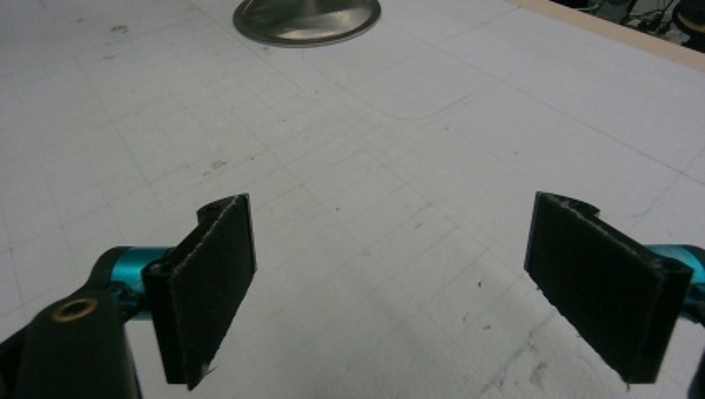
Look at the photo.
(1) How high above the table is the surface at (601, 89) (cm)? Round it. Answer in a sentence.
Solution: The surface at (601, 89) is 0cm above the table.
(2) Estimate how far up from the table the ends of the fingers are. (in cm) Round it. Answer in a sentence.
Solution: The tool tip's height over the table is 7cm.
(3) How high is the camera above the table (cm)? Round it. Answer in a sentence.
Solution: The camera is 16cm above the table.
